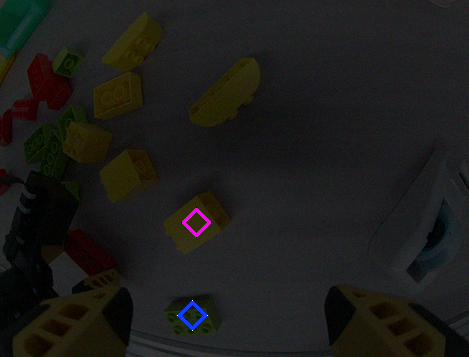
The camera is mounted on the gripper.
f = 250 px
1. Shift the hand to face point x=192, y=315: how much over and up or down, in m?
0.040 m left, 0.118 m down.
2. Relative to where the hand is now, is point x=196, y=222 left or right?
Left.
